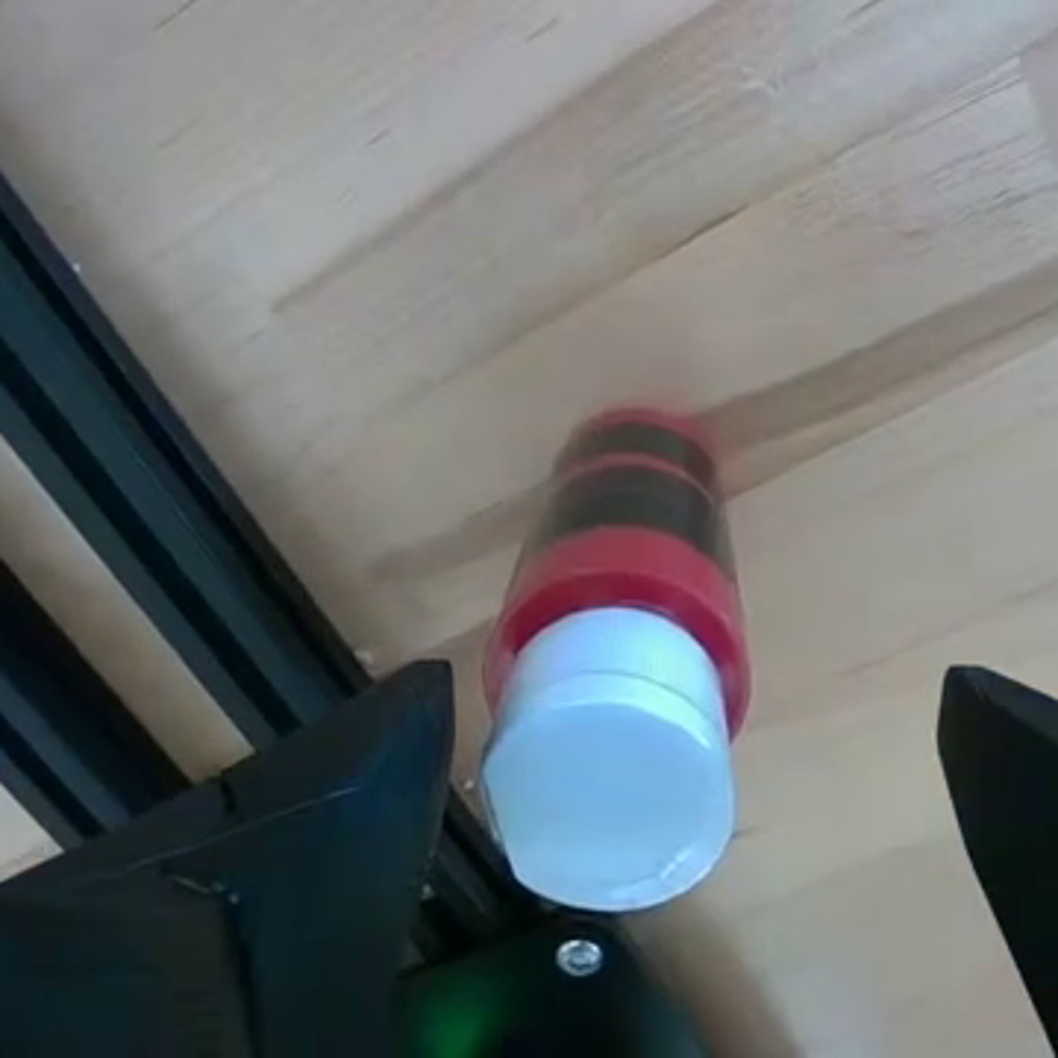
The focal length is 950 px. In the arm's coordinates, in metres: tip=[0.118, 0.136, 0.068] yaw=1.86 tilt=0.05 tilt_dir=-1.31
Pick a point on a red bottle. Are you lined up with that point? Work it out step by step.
Red bottle: pixel (618, 683)
Where the gripper would land: (693, 704)
Offset right in the image: about -0.008 m
Offset up in the image: about 0.007 m
Image right, in the arm's axes = (cos(yaw), sin(yaw)) = (cos(1.86), sin(1.86)) = (-0.285, 0.958)
Image up, in the arm's axes = (-sin(yaw), cos(yaw)) = (-0.958, -0.285)
Move = offset right * image right + offset up * image up = -0.008 * (-0.285, 0.958) + 0.007 * (-0.958, -0.285) = (-0.004, -0.010) m
Goal = tip + move = (0.118, 0.136) + (-0.004, -0.010) = (0.114, 0.126) m
Length of the move = sqrt((-0.004)^2 + (-0.010)^2) = 0.011 m
Lined up (within 0.02 m)? 0.011 < 0.02, so yes
